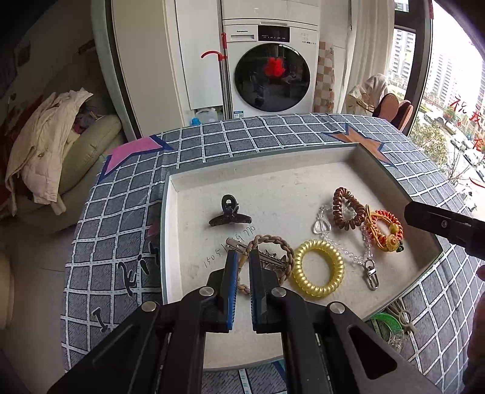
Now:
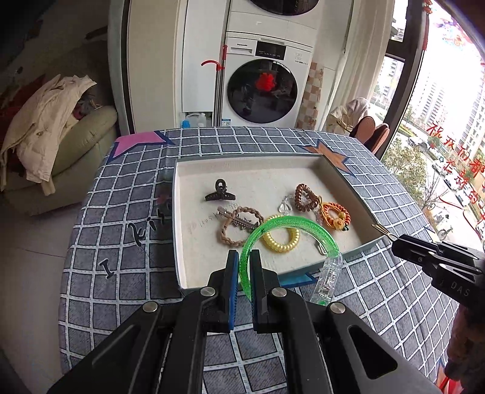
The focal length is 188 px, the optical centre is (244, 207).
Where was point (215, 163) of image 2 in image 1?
[222, 170]
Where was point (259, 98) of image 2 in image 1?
[270, 86]
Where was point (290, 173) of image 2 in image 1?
[322, 173]
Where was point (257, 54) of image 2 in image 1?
[260, 38]
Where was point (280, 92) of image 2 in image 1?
[291, 77]
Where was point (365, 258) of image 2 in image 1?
[419, 282]
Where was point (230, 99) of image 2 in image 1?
[239, 90]
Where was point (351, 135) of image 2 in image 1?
[375, 115]
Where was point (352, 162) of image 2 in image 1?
[389, 149]
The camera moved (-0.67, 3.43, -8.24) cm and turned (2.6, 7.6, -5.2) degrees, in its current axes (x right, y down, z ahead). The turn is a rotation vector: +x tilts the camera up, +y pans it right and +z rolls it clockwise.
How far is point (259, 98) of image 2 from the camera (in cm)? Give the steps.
Same point in image 1: (270, 86)
Lens distortion: too large to triangulate
Depth ≈ 113.3 cm
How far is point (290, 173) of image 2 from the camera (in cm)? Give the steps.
Same point in image 1: (322, 173)
Lens distortion: too large to triangulate
Depth ≈ 34.7 cm
